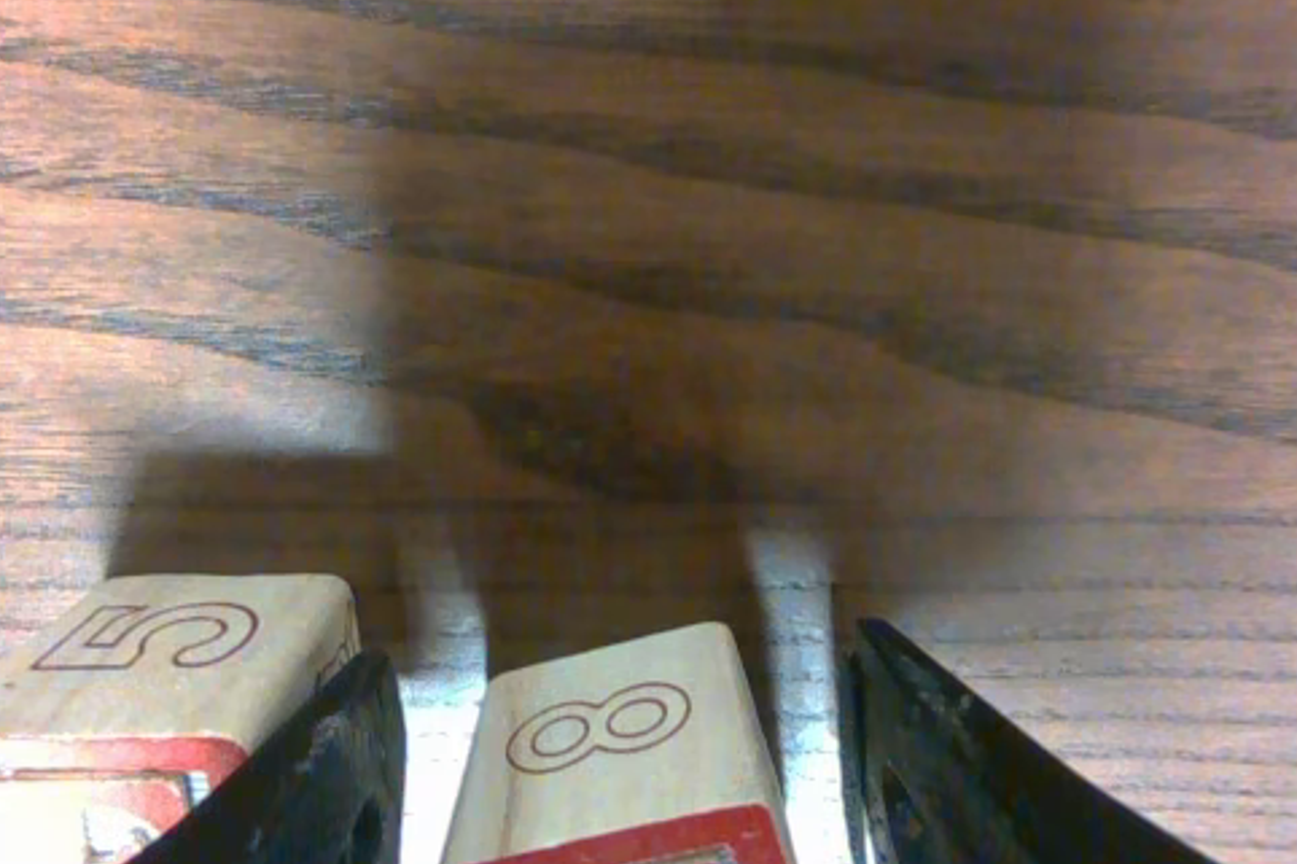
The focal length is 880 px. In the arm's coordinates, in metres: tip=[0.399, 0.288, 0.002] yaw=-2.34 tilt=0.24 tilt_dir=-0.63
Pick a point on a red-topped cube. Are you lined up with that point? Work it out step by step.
Red-topped cube: pixel (609, 763)
Going straight down, the gripper lands at: (597, 714)
Gap right in the image ≈ 0.001 m
Gap up in the image ≈ 0.004 m
Image right, in the arm's axes = (cos(yaw), sin(yaw)) = (cos(-2.34), sin(-2.34)) = (-0.696, -0.718)
Image up, in the arm's axes = (-sin(yaw), cos(yaw)) = (0.718, -0.696)
Move = gap right × image right + gap up × image up = 0.001 × (-0.696, -0.718) + 0.004 × (0.718, -0.696) = (0.002, -0.004) m
Goal = tip + move = (0.399, 0.288) + (0.002, -0.004) = (0.401, 0.284) m
Distance to move = √(0.002² + (-0.004)²) = 0.004 m
Lined up (within 0.02 m)? 0.004 < 0.02, so yes
